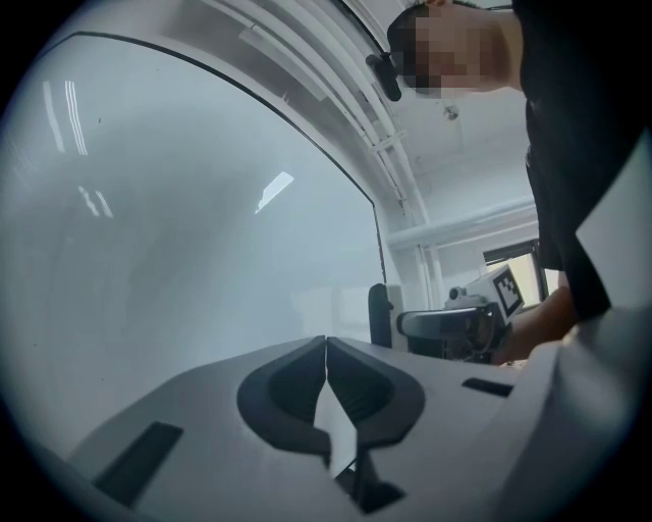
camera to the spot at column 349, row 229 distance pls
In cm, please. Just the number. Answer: 44.2
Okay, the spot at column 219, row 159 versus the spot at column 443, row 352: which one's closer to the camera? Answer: spot at column 443, row 352
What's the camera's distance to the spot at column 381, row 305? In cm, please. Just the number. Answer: 16.2
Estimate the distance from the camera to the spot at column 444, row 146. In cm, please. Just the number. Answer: 172.1
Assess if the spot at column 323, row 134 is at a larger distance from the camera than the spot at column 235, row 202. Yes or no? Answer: Yes
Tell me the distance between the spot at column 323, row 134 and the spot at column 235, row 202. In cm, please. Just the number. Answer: 152.1
